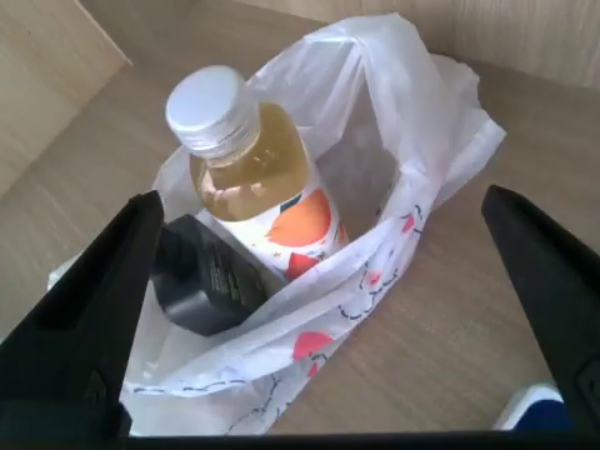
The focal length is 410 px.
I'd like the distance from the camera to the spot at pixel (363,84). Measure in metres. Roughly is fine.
It's 0.34 metres away.

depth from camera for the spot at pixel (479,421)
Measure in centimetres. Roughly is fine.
24 centimetres.

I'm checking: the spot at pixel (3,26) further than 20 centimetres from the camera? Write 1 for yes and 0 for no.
1

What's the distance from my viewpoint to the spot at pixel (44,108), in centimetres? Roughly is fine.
Around 51 centimetres.

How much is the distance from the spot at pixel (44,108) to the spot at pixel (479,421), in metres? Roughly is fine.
Roughly 0.58 metres.

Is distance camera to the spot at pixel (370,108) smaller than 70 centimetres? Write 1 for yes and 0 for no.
1

